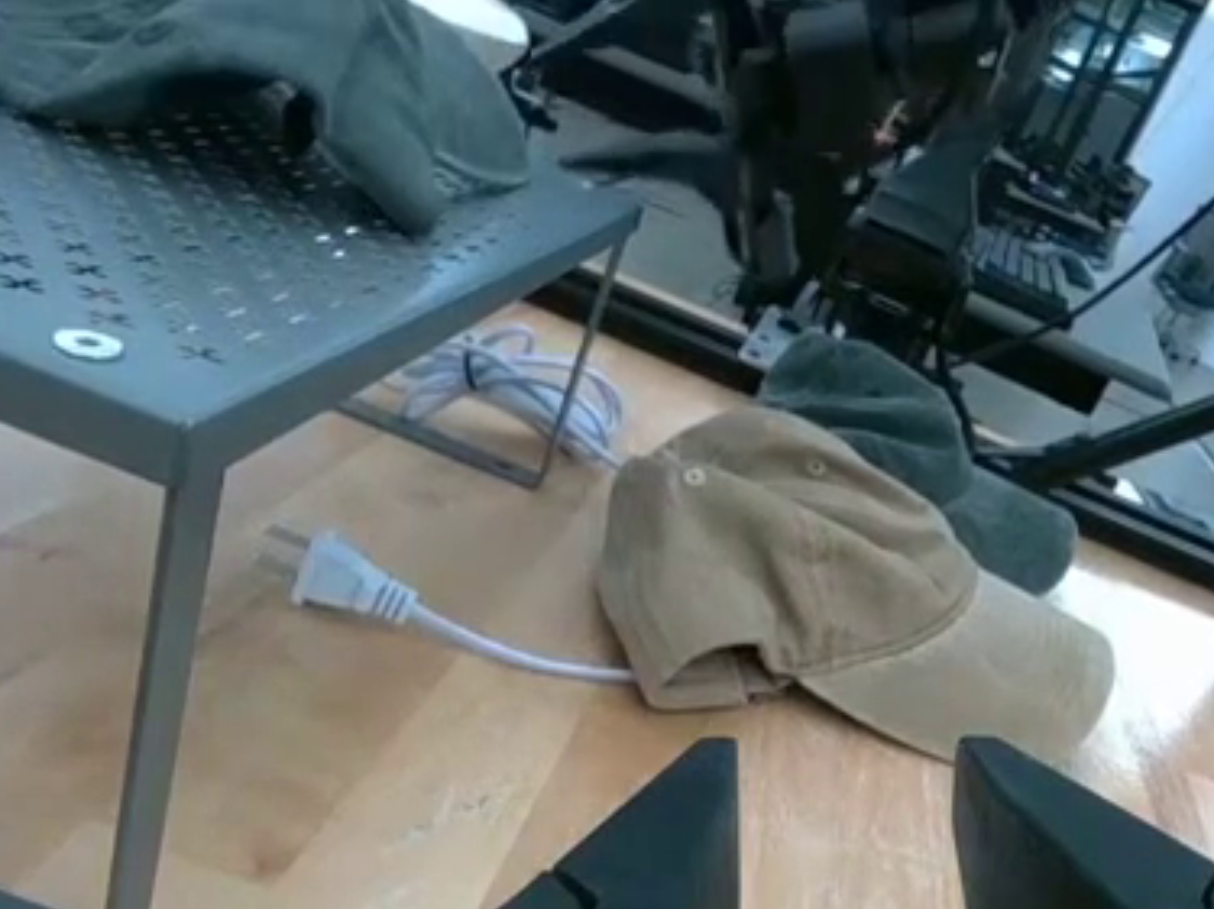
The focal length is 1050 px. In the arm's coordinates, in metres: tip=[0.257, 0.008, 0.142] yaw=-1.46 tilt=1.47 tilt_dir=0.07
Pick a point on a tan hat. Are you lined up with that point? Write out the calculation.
Tan hat: at (791, 574)
Spot straight below the gripper: below the image
Error right in the image ~ 0.039 m
Error up in the image ~ 0.254 m
Image right, in the arm's axes = (cos(yaw), sin(yaw)) = (cos(-1.46), sin(-1.46)) = (0.111, -0.994)
Image up, in the arm's axes = (-sin(yaw), cos(yaw)) = (0.994, 0.111)
Move = error right * image right + error up * image up = 0.039 * (0.111, -0.994) + 0.254 * (0.994, 0.111) = (0.257, -0.011) m
Target = tip + move = (0.257, 0.008) + (0.257, -0.011) = (0.514, -0.003) m
Distance to move = sqrt(0.257**2 + (-0.011)**2) = 0.257 m
Lined up (within 0.02 m)? 0.257 >= 0.02, so no
